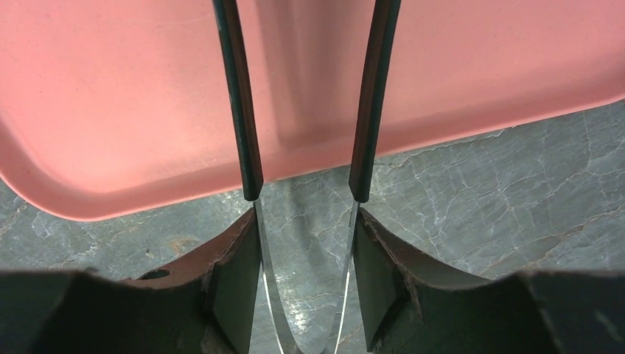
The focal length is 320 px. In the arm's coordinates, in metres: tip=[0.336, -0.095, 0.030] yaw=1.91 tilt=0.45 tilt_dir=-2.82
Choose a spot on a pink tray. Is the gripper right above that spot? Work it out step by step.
Pink tray: pixel (118, 147)
Spot straight below the gripper: (307, 191)
Gap right in the image ≈ -0.093 m
Gap up in the image ≈ 0.026 m
Image right, in the arm's axes = (cos(yaw), sin(yaw)) = (cos(1.91), sin(1.91)) = (-0.333, 0.943)
Image up, in the arm's axes = (-sin(yaw), cos(yaw)) = (-0.943, -0.333)
Move = gap right × image right + gap up × image up = -0.093 × (-0.333, 0.943) + 0.026 × (-0.943, -0.333) = (0.006, -0.096) m
Target = tip + move = (0.336, -0.095) + (0.006, -0.096) = (0.342, -0.191) m
Length of the move = √(0.006² + (-0.096)²) = 0.096 m
Lined up (within 0.02 m)? 0.096 ≥ 0.02, so no
